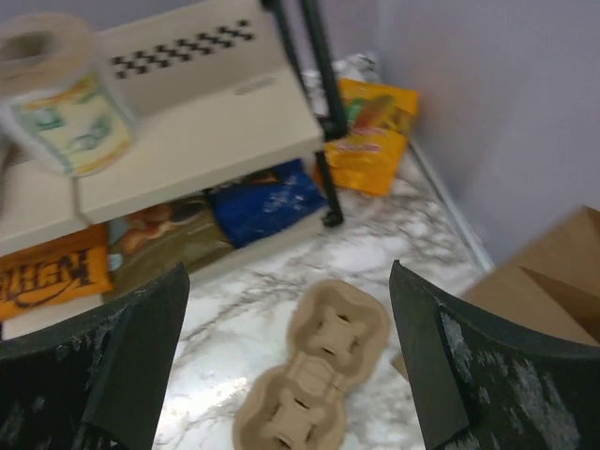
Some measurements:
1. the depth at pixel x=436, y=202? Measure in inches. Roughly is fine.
22
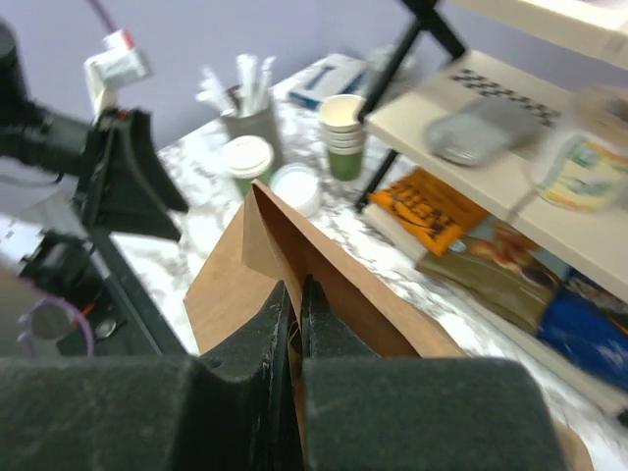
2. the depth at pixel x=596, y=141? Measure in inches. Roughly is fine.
14
